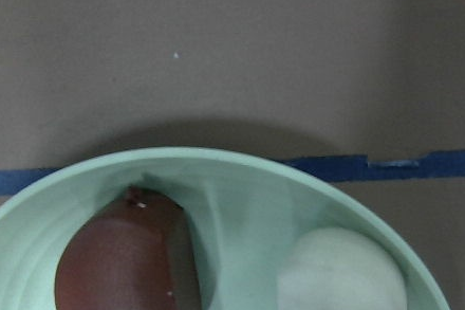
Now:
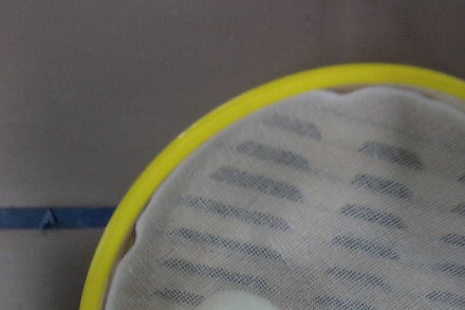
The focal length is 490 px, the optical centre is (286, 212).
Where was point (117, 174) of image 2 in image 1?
out of view
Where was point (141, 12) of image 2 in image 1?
out of view
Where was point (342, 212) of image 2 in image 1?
out of view
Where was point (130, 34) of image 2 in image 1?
out of view
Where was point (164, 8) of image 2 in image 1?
out of view
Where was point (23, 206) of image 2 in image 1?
out of view
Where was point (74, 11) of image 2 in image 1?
out of view
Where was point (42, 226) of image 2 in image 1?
out of view
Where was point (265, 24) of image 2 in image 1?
out of view
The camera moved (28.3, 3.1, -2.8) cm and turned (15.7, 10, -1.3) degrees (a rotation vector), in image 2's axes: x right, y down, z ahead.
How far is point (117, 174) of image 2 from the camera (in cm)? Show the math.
Match in image 1: out of view, so can't triangulate
Depth by eye ≈ 23.0 cm
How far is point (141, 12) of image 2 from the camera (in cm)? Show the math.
Match in image 1: out of view, so can't triangulate
Depth by eye ≈ 22.5 cm
